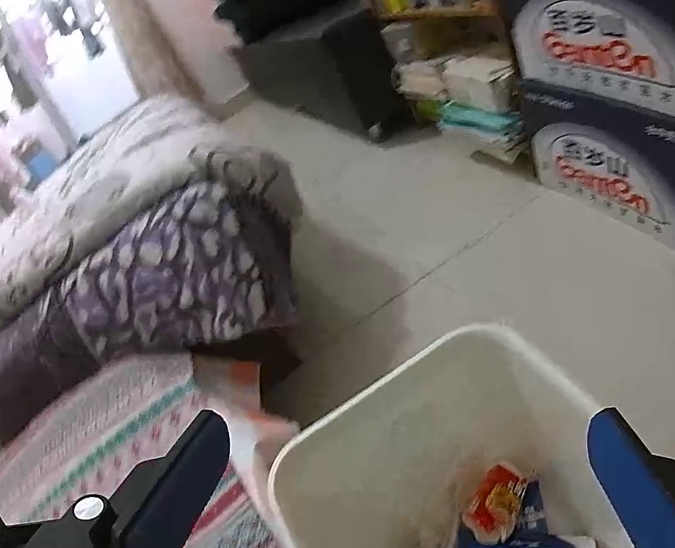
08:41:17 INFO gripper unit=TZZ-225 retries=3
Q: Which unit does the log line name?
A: The log line names unit TZZ-225.
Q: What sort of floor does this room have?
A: The room has a pale, smooth tiled floor with a visible seam line.
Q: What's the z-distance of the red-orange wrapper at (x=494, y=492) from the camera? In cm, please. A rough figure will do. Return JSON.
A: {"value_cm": 40}
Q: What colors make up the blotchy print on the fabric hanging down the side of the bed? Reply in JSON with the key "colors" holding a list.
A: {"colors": ["purple", "white"]}
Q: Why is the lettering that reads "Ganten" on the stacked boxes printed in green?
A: That lettering isn't green; it's printed in red.
